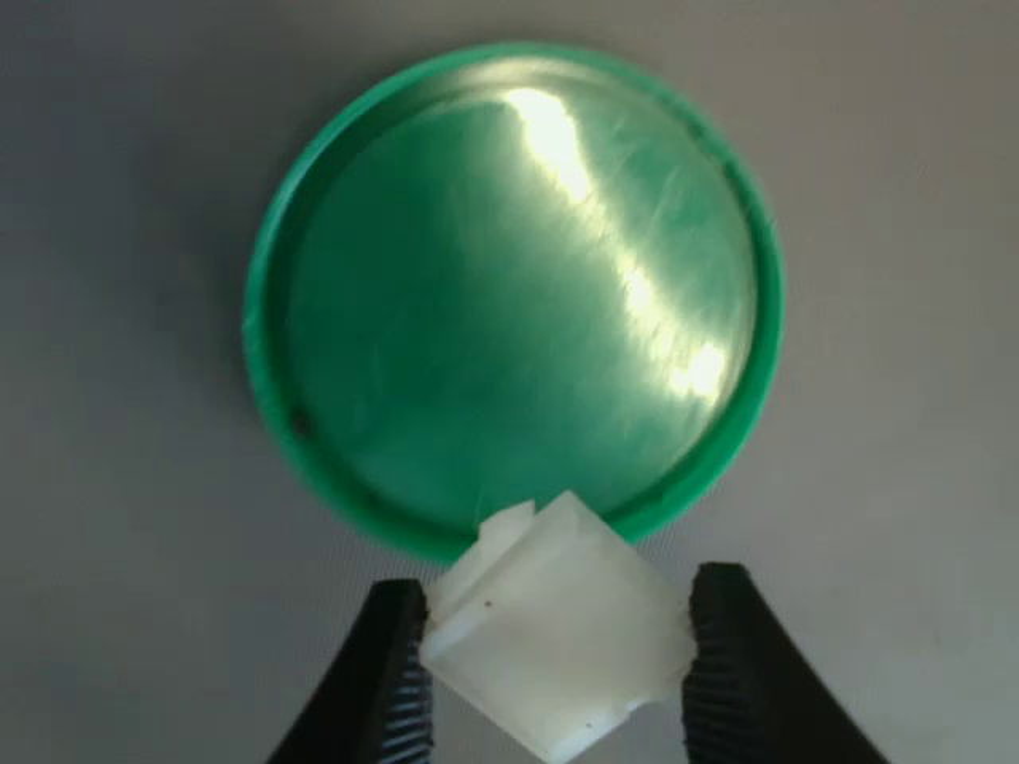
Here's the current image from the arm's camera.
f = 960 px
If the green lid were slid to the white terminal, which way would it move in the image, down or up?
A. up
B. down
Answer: B. down
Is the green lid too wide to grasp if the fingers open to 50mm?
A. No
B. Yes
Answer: B. Yes
